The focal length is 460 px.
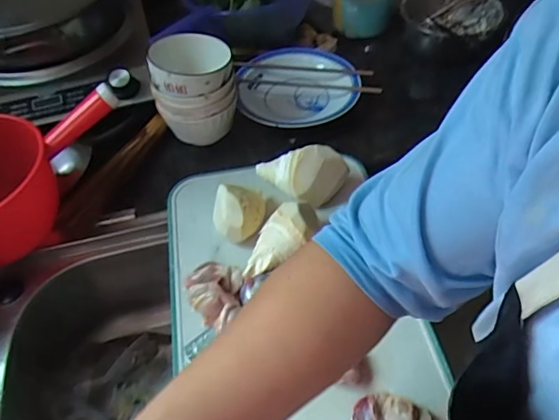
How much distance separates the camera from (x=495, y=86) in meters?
0.24

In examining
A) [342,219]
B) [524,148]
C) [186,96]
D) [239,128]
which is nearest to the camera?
[524,148]

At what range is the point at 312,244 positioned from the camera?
321 mm

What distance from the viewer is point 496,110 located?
23.0 cm

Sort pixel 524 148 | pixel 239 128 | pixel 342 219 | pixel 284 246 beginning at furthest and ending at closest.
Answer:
1. pixel 239 128
2. pixel 284 246
3. pixel 342 219
4. pixel 524 148

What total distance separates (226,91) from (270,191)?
0.15 meters

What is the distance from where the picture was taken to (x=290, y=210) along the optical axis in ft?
1.69

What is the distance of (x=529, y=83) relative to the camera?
212 millimetres

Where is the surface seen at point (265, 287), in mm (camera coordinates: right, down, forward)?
(-9, 52, 310)

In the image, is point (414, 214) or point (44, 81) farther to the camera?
point (44, 81)

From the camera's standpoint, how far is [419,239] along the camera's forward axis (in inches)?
10.65

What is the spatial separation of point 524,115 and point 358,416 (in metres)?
0.33

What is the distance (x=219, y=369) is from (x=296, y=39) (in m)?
0.72

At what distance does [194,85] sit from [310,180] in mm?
195

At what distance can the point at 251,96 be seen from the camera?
0.74m

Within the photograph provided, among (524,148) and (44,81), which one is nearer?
(524,148)

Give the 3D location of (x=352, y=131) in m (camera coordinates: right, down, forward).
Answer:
(0.109, -0.117, 0.687)

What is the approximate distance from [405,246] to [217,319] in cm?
28.1

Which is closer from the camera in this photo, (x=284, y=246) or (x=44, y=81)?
(x=284, y=246)

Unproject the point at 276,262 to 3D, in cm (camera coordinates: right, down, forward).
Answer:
(-0.3, 5.8, 51.4)

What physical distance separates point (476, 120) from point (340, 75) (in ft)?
1.73

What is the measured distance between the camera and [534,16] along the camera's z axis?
0.21 m

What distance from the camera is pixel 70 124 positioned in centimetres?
57.3
